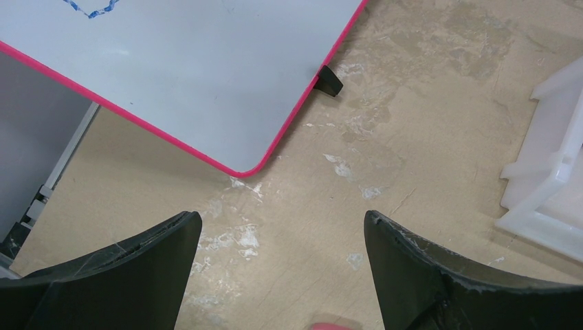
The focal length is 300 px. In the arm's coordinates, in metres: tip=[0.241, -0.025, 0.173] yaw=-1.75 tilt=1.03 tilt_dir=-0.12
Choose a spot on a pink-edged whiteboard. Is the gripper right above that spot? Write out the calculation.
Pink-edged whiteboard: pixel (199, 67)
Where the gripper would land: (302, 222)
Offset right in the image ≈ -0.078 m
Offset up in the image ≈ 0.123 m
Image right, in the arm's axes = (cos(yaw), sin(yaw)) = (cos(-1.75), sin(-1.75)) = (-0.178, -0.984)
Image up, in the arm's axes = (-sin(yaw), cos(yaw)) = (0.984, -0.178)
Move = offset right × image right + offset up × image up = -0.078 × (-0.178, -0.984) + 0.123 × (0.984, -0.178) = (0.135, 0.055) m
Goal = tip + move = (0.241, -0.025) + (0.135, 0.055) = (0.376, 0.030) m
Distance to move = √(0.135² + 0.055²) = 0.146 m
Lined up (within 0.02 m)? 0.146 ≥ 0.02, so no
